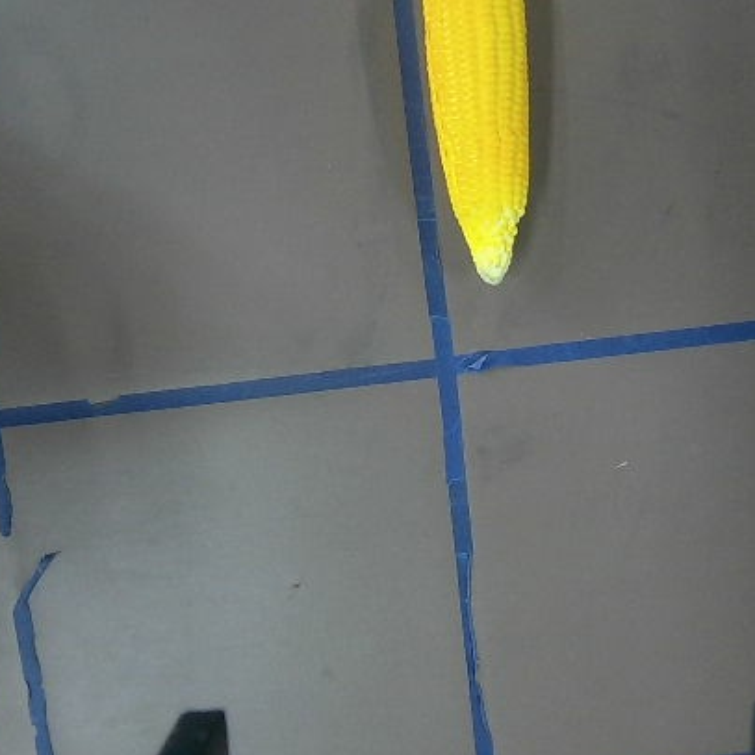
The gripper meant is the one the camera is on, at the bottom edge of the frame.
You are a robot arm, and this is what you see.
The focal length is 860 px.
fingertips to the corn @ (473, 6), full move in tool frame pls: right: 1.0 cm, then up: 21.9 cm, then forward: 25.4 cm
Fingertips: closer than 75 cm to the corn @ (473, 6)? yes
